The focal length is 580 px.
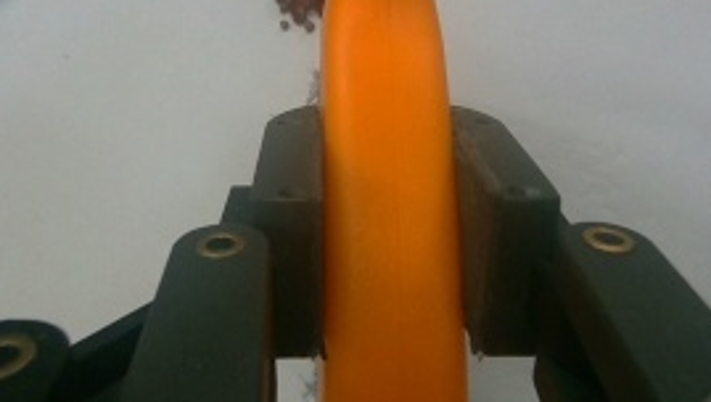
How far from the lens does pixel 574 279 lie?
7.0 centimetres

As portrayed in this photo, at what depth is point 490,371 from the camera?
0.168 m

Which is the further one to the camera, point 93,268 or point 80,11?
point 80,11

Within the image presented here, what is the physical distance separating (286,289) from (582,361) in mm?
38

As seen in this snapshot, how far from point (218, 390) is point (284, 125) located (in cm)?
5.8

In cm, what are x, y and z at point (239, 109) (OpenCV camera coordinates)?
(-5.1, -4.0, 24.7)

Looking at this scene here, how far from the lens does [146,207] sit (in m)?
0.232

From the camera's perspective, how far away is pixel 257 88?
0.820 feet

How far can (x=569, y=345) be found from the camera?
0.072 m

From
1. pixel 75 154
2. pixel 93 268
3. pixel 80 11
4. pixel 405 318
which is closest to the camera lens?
pixel 405 318

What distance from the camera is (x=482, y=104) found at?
21.6 centimetres

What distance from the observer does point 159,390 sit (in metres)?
0.052

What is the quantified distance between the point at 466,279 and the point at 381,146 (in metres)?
0.024

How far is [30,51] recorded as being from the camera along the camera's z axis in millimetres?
309

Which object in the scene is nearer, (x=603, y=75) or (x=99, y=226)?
(x=603, y=75)

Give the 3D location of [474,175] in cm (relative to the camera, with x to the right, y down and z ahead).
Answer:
(1.7, -0.4, 8.4)

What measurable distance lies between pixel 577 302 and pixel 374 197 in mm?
32
